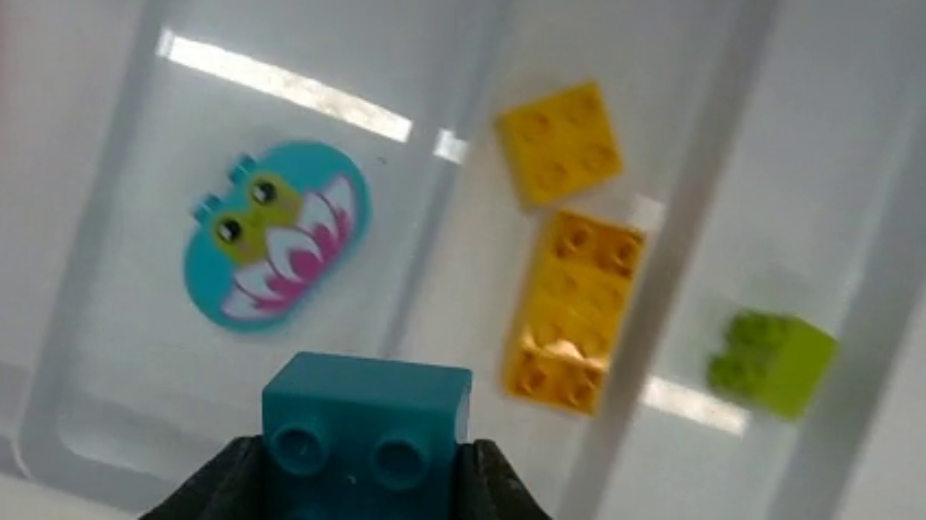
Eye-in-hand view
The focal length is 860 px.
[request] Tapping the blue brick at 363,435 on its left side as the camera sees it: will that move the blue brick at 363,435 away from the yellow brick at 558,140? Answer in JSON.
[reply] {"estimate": "no"}
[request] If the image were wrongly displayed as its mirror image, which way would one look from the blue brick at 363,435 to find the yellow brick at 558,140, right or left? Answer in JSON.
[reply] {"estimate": "left"}
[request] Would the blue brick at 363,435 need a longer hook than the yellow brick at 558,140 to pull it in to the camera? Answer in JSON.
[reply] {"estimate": "no"}
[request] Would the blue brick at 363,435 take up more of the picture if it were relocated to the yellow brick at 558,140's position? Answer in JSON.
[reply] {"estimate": "no"}
